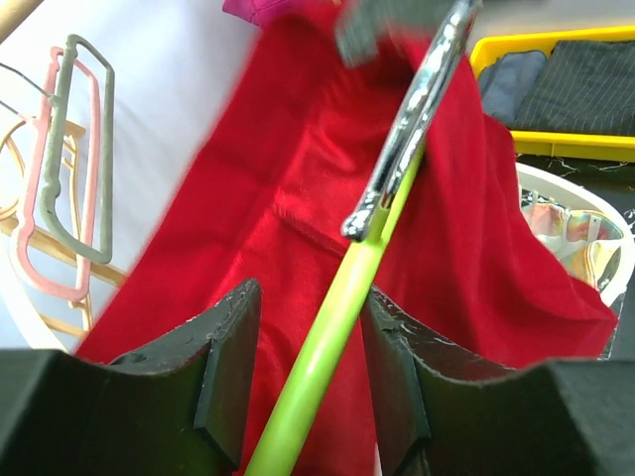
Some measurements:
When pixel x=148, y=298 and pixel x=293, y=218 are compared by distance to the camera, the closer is pixel x=148, y=298.
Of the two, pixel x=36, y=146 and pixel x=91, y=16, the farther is pixel x=91, y=16.
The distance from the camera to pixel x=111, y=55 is 58.5cm.
